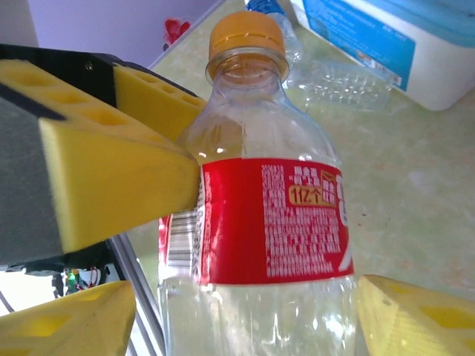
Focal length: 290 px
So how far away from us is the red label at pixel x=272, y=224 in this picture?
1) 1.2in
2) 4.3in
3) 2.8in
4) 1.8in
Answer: 3)
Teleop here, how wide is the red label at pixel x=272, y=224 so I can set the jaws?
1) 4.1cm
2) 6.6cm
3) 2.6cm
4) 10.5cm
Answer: 1)
